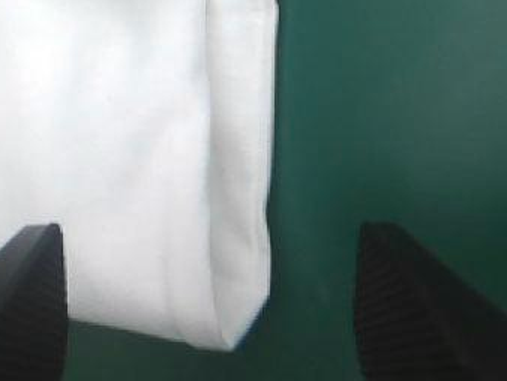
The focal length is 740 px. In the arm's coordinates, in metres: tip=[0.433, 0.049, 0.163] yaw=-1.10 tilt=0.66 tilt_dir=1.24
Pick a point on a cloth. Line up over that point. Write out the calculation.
Cloth: at (23, 35)
Spot straight below the gripper: (353, 232)
Offset right in the picture ≈ -0.091 m
Offset up in the picture ≈ 0.053 m
Picture right, in the arm's axes = (cos(yaw), sin(yaw)) = (cos(-1.10), sin(-1.10)) = (0.454, -0.891)
Picture up, in the arm's axes = (-sin(yaw), cos(yaw)) = (0.891, 0.454)
Move = offset right * picture right + offset up * picture up = -0.091 * (0.454, -0.891) + 0.053 * (0.891, 0.454) = (0.006, 0.105) m
Goal = tip + move = (0.433, 0.049) + (0.006, 0.105) = (0.439, 0.154) m
Distance to move = sqrt(0.006^2 + 0.105^2) = 0.105 m
Lined up before moving (within 0.02 m)? 0.105 >= 0.02, so no
